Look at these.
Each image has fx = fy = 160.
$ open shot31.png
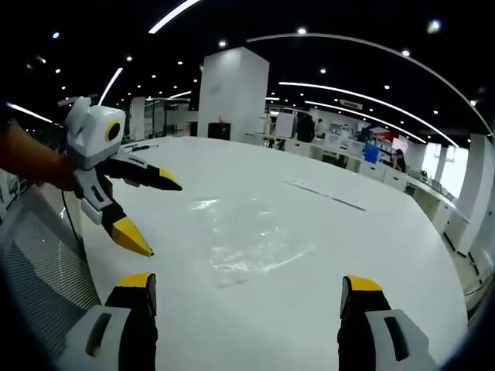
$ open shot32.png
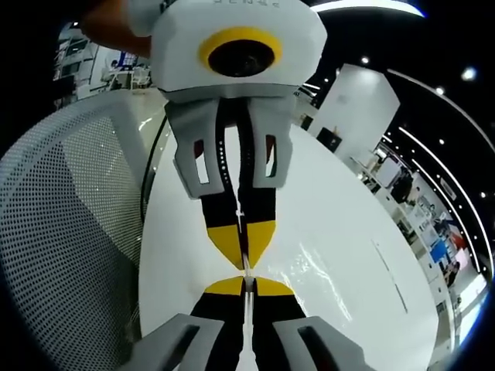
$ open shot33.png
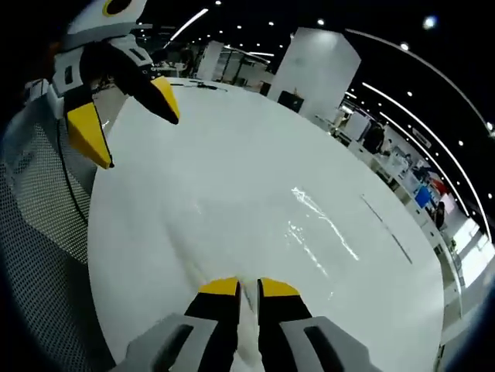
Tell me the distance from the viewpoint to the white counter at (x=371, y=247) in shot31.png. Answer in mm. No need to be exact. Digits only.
265
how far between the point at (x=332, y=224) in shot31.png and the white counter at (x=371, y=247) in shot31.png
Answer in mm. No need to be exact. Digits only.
113
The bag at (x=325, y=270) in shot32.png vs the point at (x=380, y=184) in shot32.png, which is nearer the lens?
bag at (x=325, y=270) in shot32.png
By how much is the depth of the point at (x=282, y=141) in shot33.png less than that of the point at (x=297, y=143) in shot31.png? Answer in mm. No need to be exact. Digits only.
1725
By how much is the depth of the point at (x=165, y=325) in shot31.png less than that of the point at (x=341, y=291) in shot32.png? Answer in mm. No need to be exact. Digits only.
101
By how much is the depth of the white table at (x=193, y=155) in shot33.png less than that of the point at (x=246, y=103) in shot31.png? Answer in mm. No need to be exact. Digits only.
2243
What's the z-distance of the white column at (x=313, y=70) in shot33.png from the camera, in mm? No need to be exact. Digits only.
1796
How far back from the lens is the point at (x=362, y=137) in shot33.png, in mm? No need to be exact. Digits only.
1768
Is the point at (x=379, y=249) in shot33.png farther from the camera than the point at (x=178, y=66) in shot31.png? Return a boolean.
false
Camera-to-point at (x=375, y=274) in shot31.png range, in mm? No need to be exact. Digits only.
200
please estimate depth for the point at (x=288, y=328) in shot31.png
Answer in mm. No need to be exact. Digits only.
136
